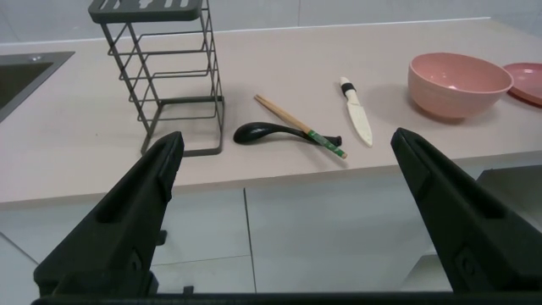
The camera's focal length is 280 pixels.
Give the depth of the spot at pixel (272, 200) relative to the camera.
~418 millimetres

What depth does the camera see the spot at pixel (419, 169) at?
~107 millimetres

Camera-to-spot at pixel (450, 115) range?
~435 millimetres

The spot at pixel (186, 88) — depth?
~551 millimetres

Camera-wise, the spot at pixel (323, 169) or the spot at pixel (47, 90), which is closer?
The spot at pixel (323, 169)

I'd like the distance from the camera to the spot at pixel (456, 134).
~434 millimetres

